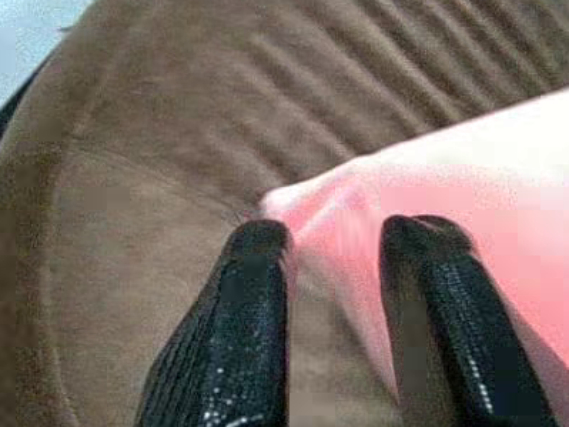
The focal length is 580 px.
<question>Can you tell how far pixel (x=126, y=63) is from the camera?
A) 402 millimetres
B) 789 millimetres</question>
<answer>A</answer>
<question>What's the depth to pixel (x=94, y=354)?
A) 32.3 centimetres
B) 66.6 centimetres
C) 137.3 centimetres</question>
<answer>A</answer>
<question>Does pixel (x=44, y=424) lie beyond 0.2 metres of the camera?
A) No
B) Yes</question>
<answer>B</answer>
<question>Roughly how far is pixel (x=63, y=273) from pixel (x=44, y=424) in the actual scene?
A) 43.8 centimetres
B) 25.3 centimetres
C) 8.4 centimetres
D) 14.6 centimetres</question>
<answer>C</answer>
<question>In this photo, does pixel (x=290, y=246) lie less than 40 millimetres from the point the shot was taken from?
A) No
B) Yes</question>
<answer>A</answer>
